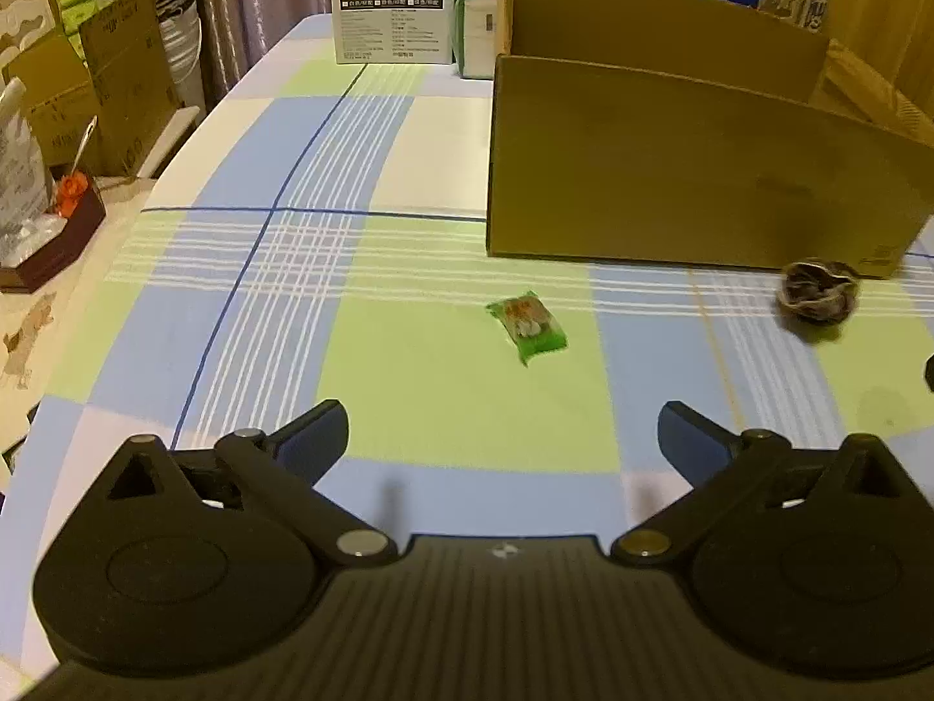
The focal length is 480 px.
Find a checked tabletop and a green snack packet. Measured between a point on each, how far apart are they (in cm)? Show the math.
Checked tabletop: pixel (414, 388), depth ~ 23.2 cm
Green snack packet: pixel (527, 327), depth ~ 24.7 cm
Offset in the image plane ~ 6.4 cm
Depth offset = 24.7 - 23.2 = 1.5 cm
Distance = sqrt(offset in the image plane**2 + depth offset**2) = sqrt(6.4**2 + 1.5**2) = 6.6 cm
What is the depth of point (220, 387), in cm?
21.9
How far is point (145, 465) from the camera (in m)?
0.07
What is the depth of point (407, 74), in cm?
46.5
